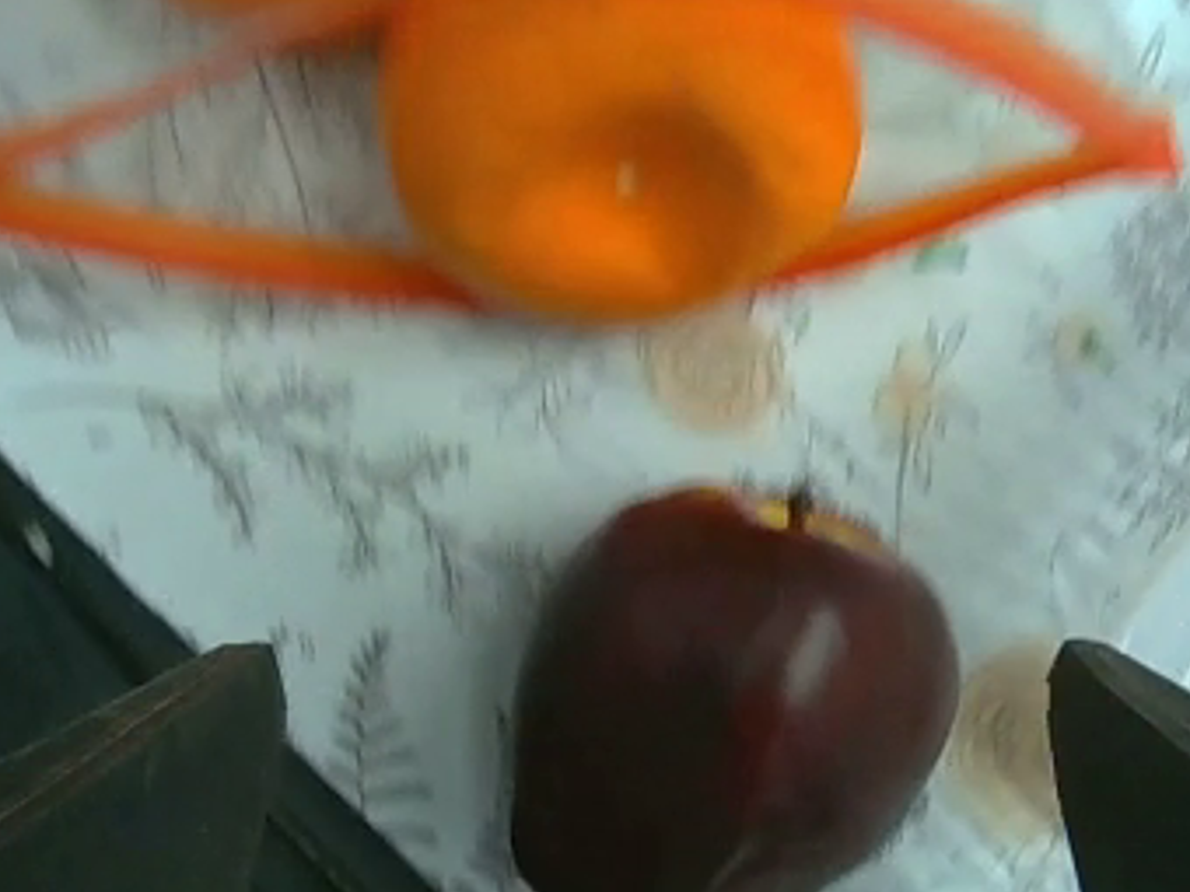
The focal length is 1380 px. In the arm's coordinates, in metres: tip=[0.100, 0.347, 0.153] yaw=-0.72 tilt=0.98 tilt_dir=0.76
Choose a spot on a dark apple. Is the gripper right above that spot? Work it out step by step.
Dark apple: pixel (726, 732)
Spot straight below the gripper: (599, 665)
Offset right in the image ≈ 0.020 m
Offset up in the image ≈ -0.011 m
Image right, in the arm's axes = (cos(yaw), sin(yaw)) = (cos(-0.72), sin(-0.72)) = (0.752, -0.659)
Image up, in the arm's axes = (-sin(yaw), cos(yaw)) = (0.659, 0.752)
Move = offset right · image right + offset up · image up = 0.020 · (0.752, -0.659) + (-0.011) · (0.659, 0.752) = (0.008, -0.021) m
Target = tip + move = (0.100, 0.347) + (0.008, -0.021) = (0.108, 0.326) m
Length of the move = √(0.008² + (-0.021)²) = 0.022 m
Lined up (within 0.02 m)? 0.022 ≥ 0.02, so no
